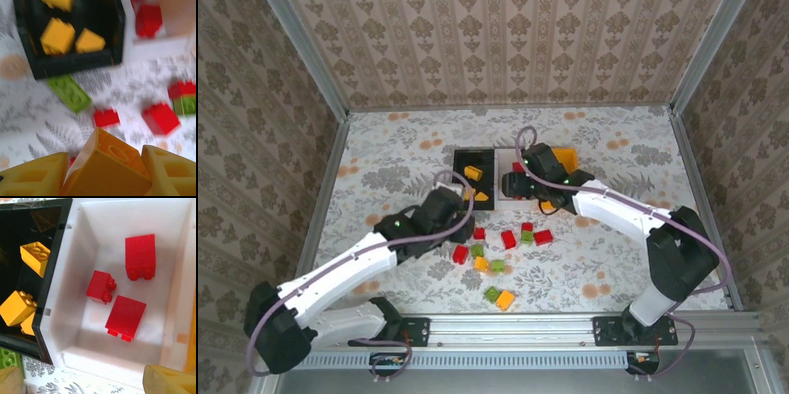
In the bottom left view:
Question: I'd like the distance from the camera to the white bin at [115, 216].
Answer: Roughly 18.2 cm.

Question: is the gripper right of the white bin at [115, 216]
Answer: No.

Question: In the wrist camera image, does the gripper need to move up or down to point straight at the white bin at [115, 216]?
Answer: Up.

